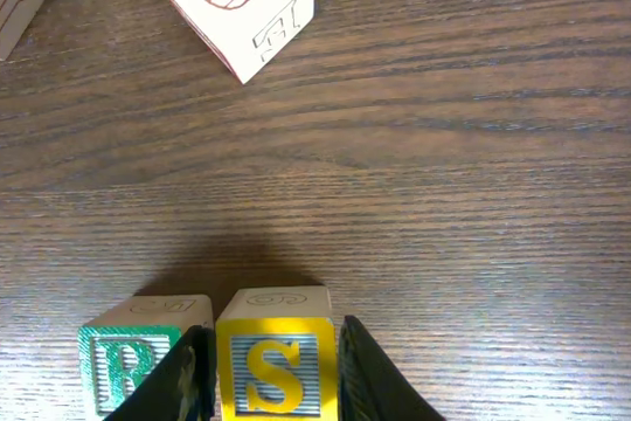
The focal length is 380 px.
Q: Where does the green-faced cube at column 129, row 338 sit laterally compared with the fingertips? [cm]
A: left by 3.5 cm
Q: How far in the gripper's pointing direction does the green-faced cube at column 129, row 338 lie beyond the fingertips? [cm]
A: 0.5 cm
